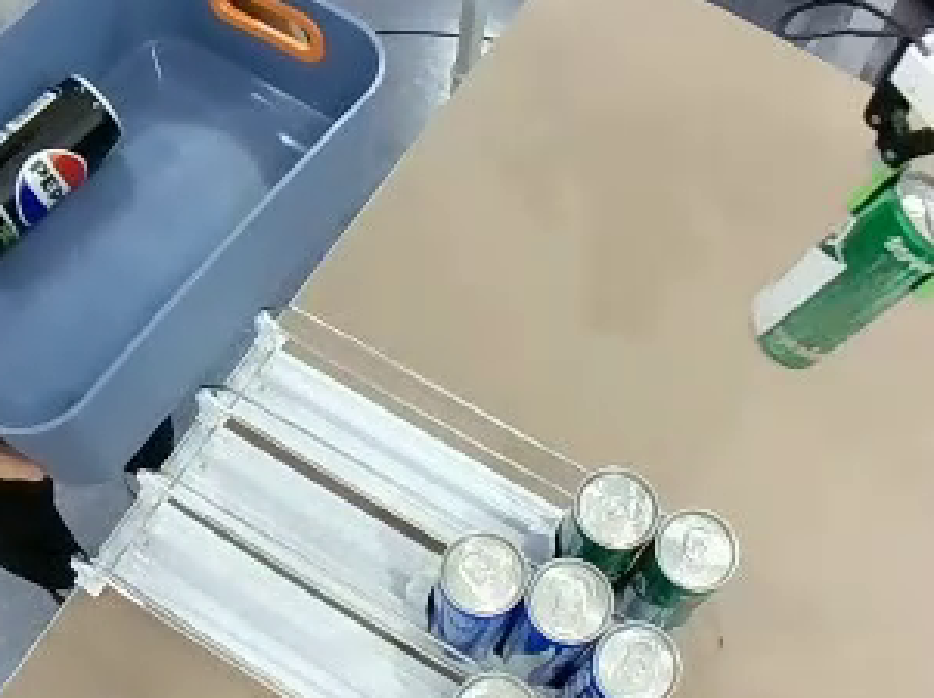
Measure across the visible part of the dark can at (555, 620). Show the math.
Real size ≈ 4.6 cm
Edge pixels: (523, 606), (597, 638)
Size in pixels = √((597 - 523)² + (638 - 606)²) = 81 px
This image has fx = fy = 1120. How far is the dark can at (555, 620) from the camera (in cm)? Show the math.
Distance = focal length · real size / size in pixels = 1120 · 4.6 / 81 = 63.6 cm
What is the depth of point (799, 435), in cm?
82.9
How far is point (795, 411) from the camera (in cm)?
83.7
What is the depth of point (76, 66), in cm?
65.2
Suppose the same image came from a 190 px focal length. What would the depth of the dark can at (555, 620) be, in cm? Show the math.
Distance = focal length · real size / size in pixels = 190 · 4.6 / 81 = 10.8 cm
